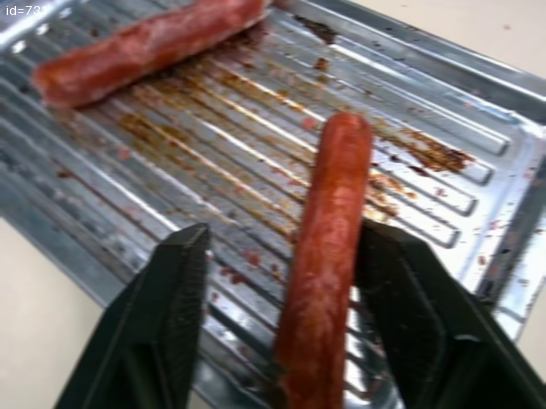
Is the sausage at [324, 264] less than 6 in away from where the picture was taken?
Yep.
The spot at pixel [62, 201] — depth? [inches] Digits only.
4.5
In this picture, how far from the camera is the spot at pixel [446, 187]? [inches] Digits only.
4.4
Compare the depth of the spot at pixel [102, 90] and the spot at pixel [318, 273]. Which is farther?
spot at pixel [102, 90]
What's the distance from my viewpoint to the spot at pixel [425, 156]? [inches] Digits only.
4.6
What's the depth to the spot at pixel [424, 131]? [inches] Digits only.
4.7
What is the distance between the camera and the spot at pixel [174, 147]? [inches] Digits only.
4.9
